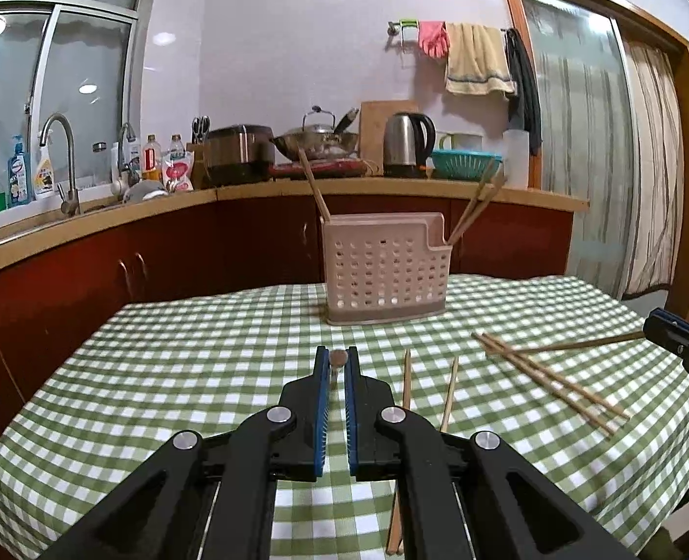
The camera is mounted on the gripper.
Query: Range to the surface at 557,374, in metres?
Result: 0.282
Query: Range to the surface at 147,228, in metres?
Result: 0.642
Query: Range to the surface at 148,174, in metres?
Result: 0.989
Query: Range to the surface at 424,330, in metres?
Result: 0.404
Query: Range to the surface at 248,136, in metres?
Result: 0.979
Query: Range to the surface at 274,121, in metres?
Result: 1.326
